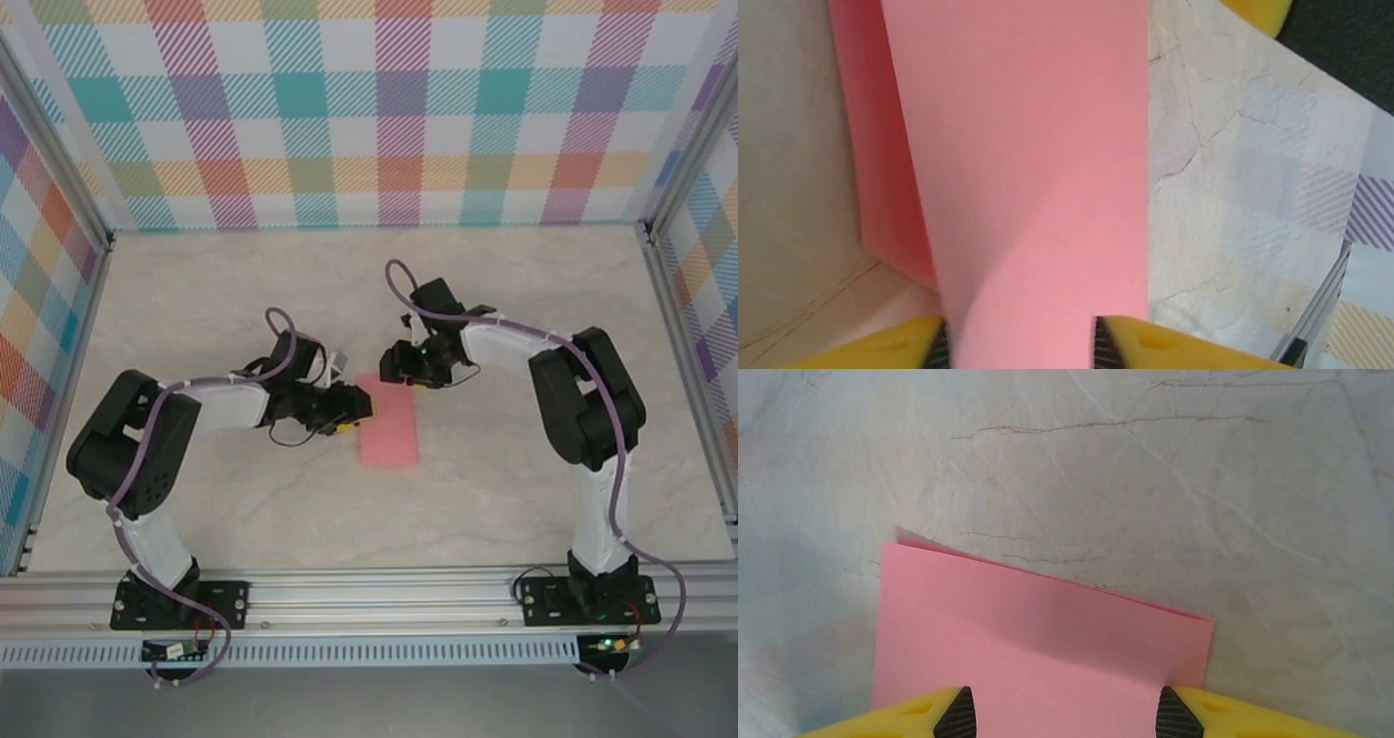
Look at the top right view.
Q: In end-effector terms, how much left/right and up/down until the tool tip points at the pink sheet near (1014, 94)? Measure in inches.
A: left 0.1 in / up 1.3 in
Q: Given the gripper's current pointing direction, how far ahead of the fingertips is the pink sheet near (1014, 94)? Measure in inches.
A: 1.4 in
